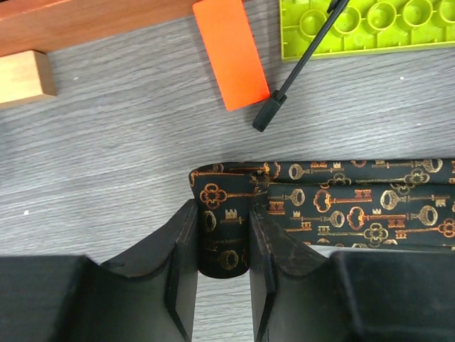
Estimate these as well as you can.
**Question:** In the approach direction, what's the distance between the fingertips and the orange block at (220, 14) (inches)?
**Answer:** 2.9 inches

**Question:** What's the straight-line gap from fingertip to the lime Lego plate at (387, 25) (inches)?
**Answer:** 4.8 inches

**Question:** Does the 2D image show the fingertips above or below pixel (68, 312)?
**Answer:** above

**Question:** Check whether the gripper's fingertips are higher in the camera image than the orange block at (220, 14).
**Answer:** no

